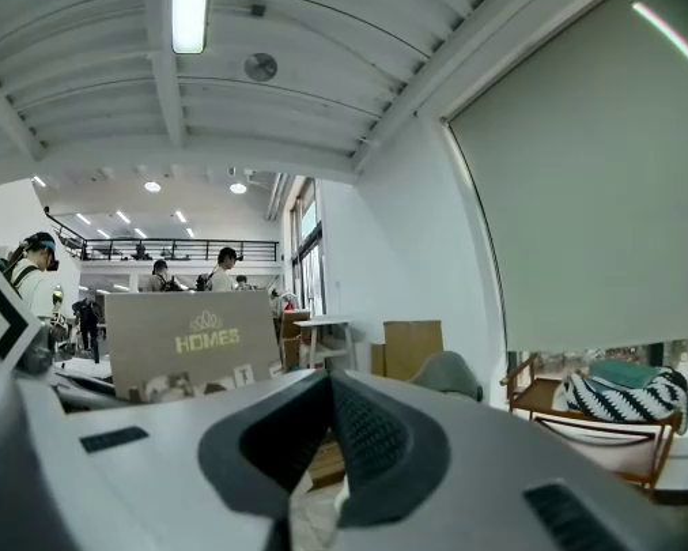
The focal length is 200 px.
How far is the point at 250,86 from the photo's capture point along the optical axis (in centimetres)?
117.6

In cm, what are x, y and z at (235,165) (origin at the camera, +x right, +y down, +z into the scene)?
(-107.2, -111.3, 174.8)

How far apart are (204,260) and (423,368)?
6.982 meters

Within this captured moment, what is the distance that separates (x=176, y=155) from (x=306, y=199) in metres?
4.413

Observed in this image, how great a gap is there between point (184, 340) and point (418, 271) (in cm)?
162.1

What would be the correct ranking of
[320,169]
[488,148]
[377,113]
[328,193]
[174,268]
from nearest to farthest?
[488,148] → [377,113] → [320,169] → [328,193] → [174,268]

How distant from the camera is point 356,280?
2424mm

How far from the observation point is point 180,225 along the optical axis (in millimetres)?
5755

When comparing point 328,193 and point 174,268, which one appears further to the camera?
point 174,268

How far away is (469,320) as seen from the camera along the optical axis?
1.188m

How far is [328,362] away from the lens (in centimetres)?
277.4

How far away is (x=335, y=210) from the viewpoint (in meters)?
2.934

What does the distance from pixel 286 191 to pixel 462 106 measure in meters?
5.505

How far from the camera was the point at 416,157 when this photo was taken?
5.025ft

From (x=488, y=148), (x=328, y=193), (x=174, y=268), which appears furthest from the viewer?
(x=174, y=268)

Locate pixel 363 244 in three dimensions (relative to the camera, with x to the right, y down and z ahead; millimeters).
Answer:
(224, -351, 2291)

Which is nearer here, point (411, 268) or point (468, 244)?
point (468, 244)

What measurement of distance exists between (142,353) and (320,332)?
297.7cm

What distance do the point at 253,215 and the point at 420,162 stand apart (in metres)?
6.443

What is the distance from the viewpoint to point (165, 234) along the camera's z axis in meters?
5.492

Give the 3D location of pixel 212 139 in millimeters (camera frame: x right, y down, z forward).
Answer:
(-1270, -1346, 1561)

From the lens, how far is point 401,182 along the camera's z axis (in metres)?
1.712

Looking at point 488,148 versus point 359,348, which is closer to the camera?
point 488,148
